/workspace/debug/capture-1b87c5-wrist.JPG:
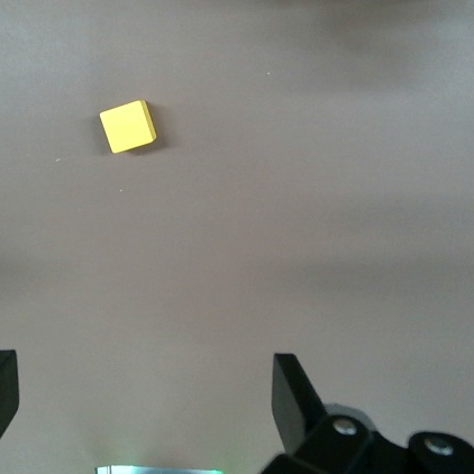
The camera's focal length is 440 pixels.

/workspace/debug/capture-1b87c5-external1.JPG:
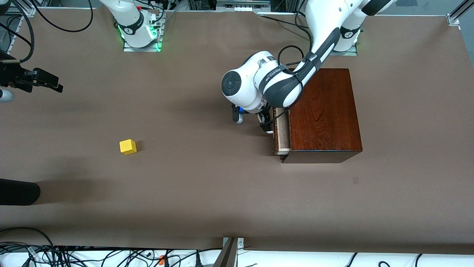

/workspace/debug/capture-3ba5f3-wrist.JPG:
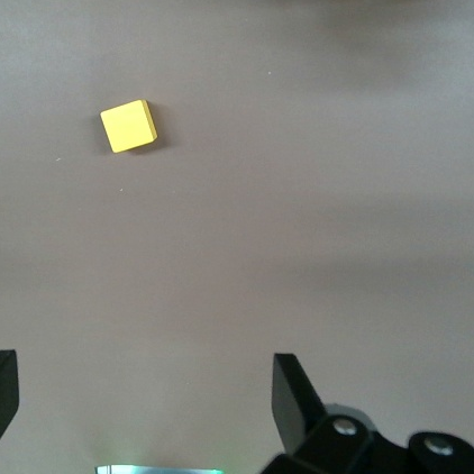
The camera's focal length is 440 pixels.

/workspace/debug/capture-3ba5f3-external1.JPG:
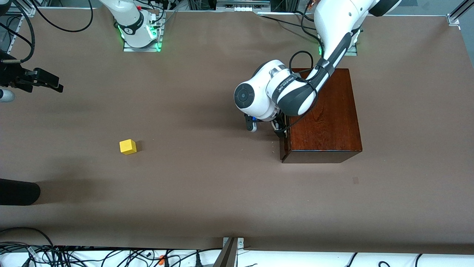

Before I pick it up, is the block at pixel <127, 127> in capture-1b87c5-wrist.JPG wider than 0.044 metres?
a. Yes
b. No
a. Yes
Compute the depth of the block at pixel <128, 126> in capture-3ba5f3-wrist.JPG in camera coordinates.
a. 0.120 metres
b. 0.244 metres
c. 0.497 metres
c. 0.497 metres
